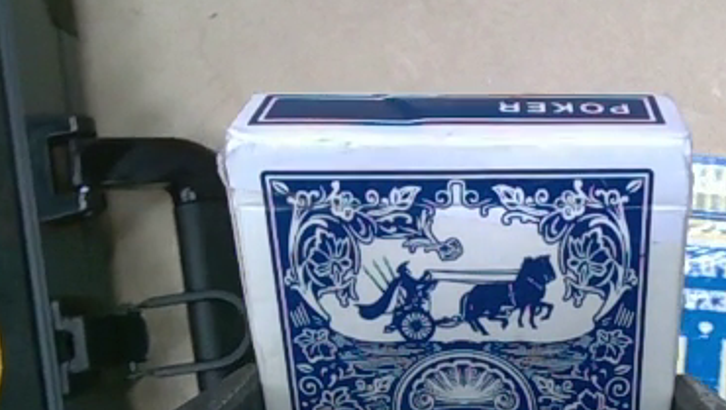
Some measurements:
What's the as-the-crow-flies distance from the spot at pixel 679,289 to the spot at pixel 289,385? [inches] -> 2.4 inches
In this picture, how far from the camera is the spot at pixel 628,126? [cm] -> 11.4 centimeters
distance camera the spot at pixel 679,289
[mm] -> 119 millimeters
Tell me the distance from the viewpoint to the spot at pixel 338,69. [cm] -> 34.2 centimeters
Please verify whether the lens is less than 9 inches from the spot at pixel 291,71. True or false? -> False
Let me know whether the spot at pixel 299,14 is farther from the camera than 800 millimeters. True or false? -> False
